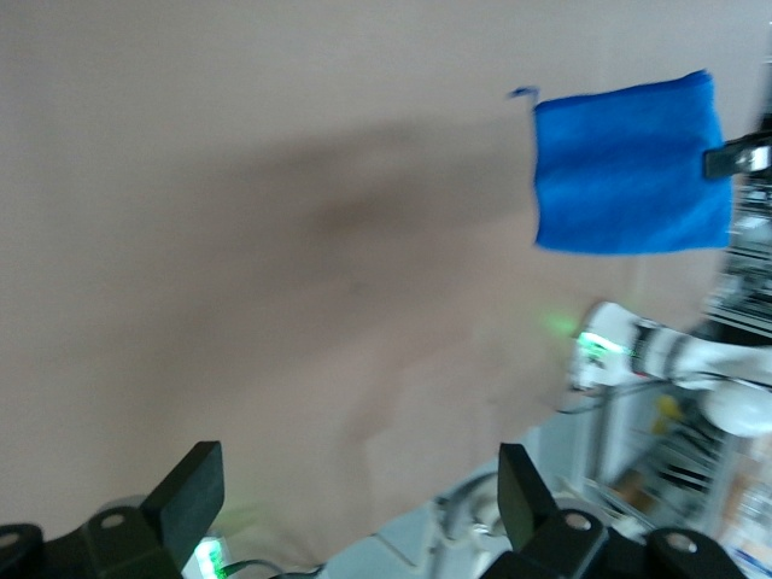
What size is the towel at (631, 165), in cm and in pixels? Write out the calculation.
Physical span: about 15.0 cm
Endpoints: (625, 88), (639, 254)
Apparent span = sqrt((639 - 625)^2 + (254 - 88)^2) = 167 px
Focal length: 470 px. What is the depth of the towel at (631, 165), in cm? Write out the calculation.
Depth = focal length * physical span / apparent span = 470 * 15.0 / 167 = 42.2 cm
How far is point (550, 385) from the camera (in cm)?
111.5
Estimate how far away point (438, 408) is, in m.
0.901
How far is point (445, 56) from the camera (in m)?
0.681
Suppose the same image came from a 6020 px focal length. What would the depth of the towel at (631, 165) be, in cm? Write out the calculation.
Depth = focal length * physical span / apparent span = 6020 * 15.0 / 167 = 540.7 cm
